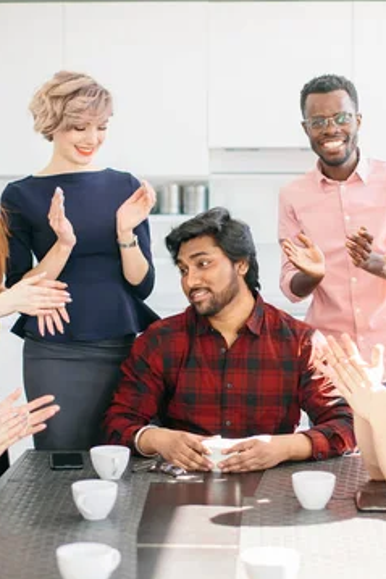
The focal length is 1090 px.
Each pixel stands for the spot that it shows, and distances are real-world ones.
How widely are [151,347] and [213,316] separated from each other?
17 centimetres

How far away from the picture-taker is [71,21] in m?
5.15

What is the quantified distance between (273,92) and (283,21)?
13.1 inches

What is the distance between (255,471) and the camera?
221 centimetres

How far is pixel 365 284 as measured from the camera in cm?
319

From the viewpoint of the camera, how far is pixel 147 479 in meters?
2.16

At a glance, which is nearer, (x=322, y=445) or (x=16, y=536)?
(x=16, y=536)

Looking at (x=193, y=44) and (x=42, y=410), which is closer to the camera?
(x=42, y=410)

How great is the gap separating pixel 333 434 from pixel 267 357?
0.31 meters

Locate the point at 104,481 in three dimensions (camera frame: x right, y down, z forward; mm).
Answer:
(-159, 344, 1966)

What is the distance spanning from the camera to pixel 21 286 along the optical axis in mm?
2622

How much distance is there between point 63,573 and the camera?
5.03ft

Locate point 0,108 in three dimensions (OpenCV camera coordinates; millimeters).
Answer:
(-916, -863, 5221)

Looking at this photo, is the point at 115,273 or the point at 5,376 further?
the point at 5,376

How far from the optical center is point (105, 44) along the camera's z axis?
516 centimetres

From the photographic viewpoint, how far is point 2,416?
83.7 inches

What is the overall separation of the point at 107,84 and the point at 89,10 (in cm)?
36

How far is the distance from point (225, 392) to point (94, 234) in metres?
0.62

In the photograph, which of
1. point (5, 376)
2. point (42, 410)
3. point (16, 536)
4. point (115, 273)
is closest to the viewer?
point (16, 536)

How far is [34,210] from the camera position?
116 inches

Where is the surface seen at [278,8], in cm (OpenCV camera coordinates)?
(40, -132, 510)

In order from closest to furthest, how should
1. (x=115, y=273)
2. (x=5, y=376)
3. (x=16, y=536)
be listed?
(x=16, y=536)
(x=115, y=273)
(x=5, y=376)

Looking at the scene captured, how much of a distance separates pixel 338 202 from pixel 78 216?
0.78 metres
